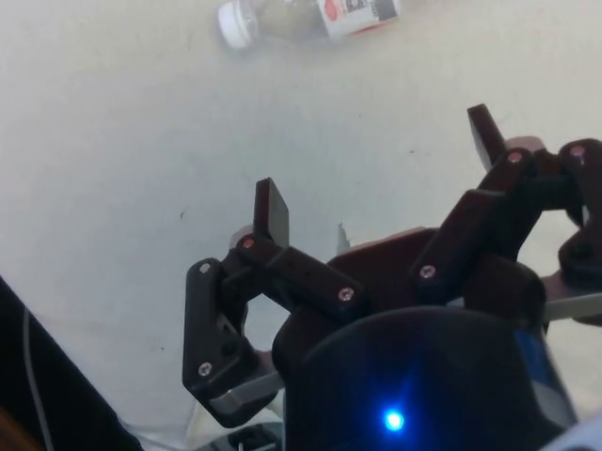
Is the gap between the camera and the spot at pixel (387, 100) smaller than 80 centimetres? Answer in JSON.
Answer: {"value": true}
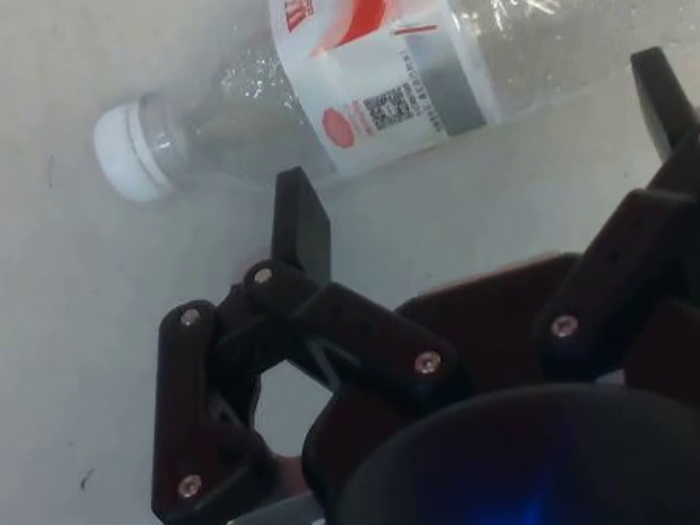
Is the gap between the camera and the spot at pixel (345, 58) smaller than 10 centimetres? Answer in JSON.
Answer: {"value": false}
